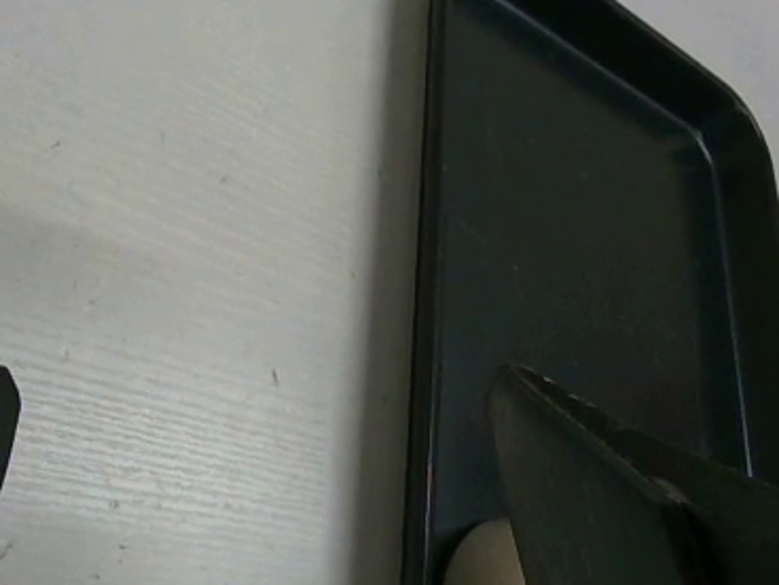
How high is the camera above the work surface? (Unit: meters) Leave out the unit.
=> 0.207
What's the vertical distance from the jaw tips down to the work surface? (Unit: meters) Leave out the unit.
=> 0.082
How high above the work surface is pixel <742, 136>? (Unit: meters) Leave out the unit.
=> 0.019
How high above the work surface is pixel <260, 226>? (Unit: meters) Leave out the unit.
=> 0.000
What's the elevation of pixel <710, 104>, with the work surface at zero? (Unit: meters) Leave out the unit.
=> 0.016
